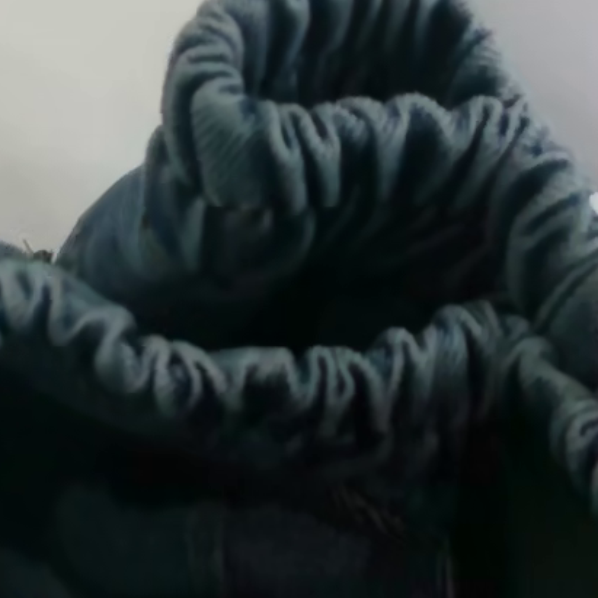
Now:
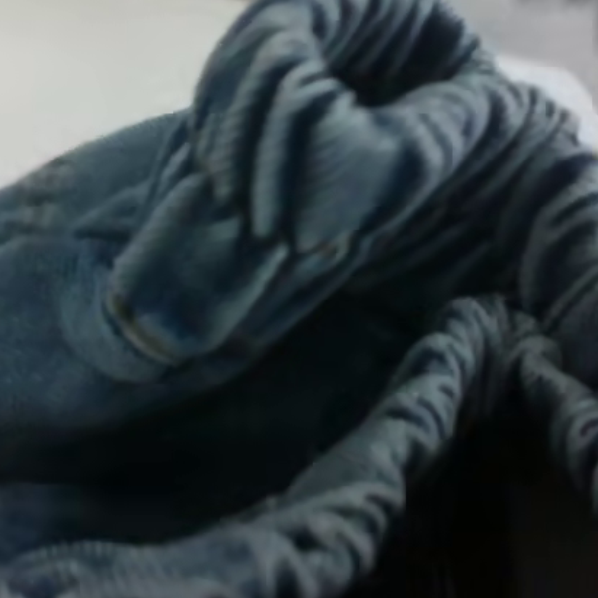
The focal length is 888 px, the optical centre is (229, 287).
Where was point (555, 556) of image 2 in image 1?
on the gripper
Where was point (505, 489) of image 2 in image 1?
on the gripper
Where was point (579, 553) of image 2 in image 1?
on the gripper
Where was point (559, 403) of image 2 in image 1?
on the gripper
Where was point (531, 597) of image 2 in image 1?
on the gripper
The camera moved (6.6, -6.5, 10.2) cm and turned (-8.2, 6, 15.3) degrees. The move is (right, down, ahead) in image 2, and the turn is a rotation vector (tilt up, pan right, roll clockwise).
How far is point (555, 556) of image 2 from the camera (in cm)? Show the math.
Same point in image 1: it moves with the camera, so can't triangulate
Estimated depth ≈ 8.7 cm
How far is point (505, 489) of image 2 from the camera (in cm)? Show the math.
Same point in image 1: it moves with the camera, so can't triangulate
Estimated depth ≈ 10.2 cm
